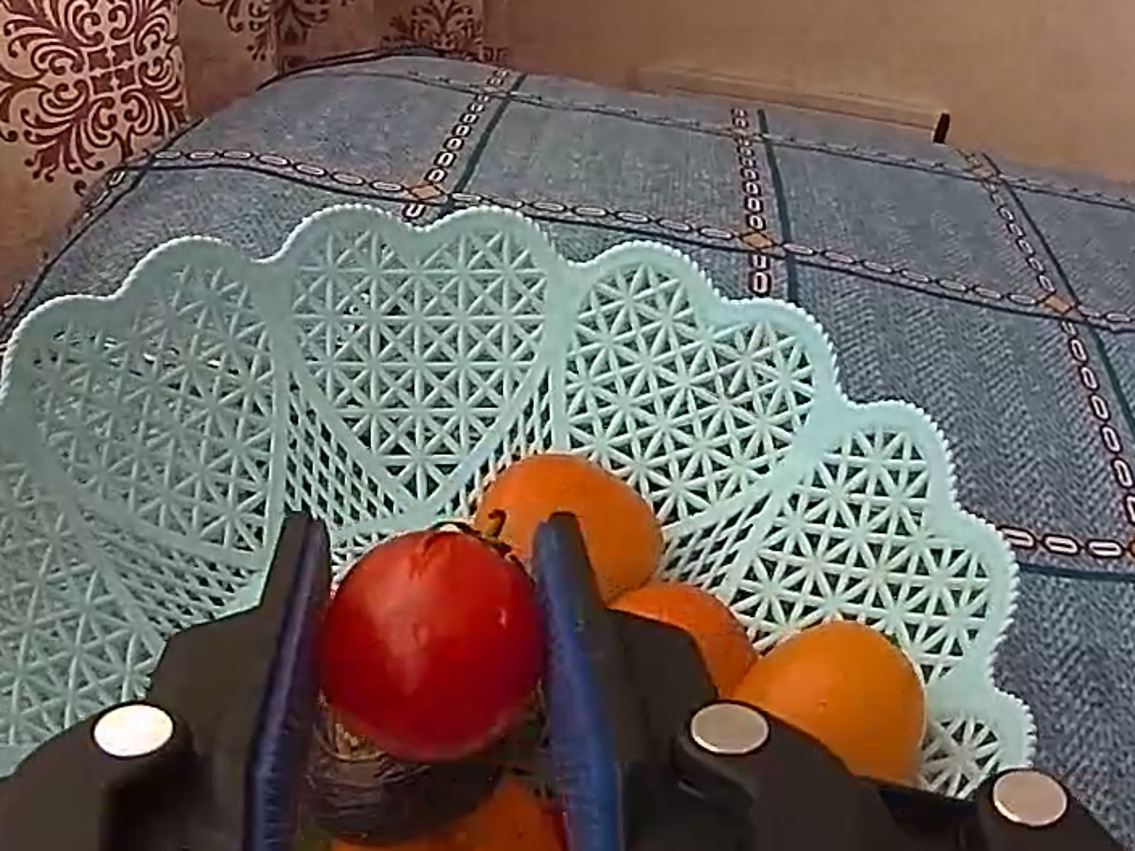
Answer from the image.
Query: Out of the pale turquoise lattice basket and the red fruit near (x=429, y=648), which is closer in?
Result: The red fruit
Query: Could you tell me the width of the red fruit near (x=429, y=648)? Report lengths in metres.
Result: 0.025 m
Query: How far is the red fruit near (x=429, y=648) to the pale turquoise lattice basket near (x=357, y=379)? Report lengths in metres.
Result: 0.154 m
